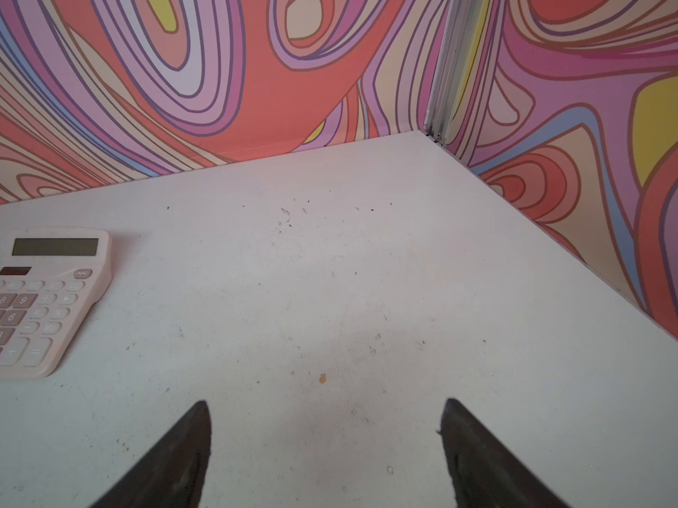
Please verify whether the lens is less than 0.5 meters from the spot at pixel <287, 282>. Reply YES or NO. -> YES.
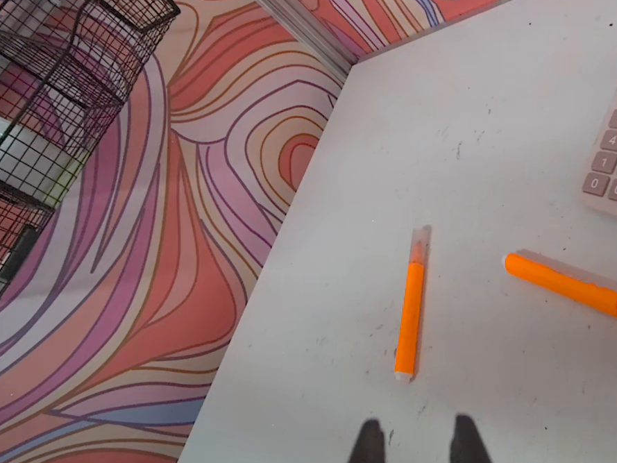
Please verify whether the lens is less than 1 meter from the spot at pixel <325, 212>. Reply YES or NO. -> YES.
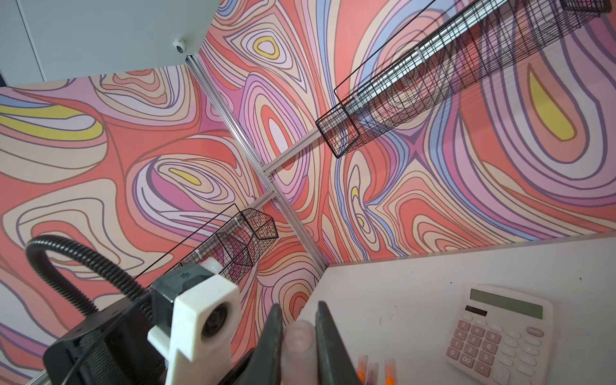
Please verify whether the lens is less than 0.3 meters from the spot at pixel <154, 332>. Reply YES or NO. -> YES.
